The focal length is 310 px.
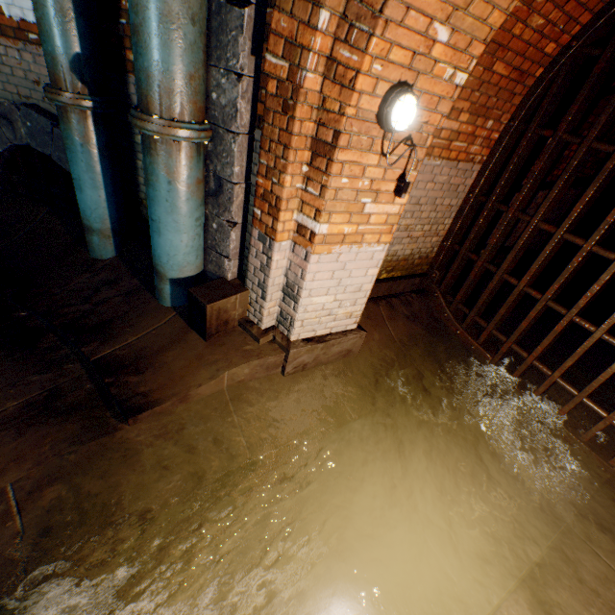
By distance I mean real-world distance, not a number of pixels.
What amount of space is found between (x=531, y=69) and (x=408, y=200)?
172 centimetres

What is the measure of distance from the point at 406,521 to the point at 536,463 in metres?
1.81

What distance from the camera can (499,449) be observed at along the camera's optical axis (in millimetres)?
3379

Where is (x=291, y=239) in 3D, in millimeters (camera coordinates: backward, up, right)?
(-2748, 605, -142)

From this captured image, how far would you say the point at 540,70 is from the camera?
3287mm

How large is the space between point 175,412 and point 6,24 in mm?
4495

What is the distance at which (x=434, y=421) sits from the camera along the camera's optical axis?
11.5 ft

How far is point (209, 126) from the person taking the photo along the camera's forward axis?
101 inches

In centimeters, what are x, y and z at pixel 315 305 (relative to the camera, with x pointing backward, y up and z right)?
(-304, 2, 8)

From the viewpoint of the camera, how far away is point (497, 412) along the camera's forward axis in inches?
150

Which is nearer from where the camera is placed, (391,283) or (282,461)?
(282,461)

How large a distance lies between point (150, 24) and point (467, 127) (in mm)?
3149

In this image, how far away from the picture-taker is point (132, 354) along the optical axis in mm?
2957

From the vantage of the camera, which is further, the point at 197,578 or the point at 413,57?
the point at 197,578

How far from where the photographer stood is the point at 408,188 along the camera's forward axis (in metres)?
2.66

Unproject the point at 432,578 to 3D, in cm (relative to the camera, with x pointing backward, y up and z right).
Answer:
(-231, -204, 94)

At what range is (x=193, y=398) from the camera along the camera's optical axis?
281cm

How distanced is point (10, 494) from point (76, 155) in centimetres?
302

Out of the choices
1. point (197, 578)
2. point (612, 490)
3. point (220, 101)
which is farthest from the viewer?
point (612, 490)

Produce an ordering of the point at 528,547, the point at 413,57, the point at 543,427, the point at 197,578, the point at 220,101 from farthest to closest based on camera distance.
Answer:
the point at 543,427 > the point at 528,547 > the point at 220,101 > the point at 197,578 > the point at 413,57

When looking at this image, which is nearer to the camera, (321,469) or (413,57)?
(413,57)

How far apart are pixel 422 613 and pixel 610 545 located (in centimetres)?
189

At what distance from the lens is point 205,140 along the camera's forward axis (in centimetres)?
257
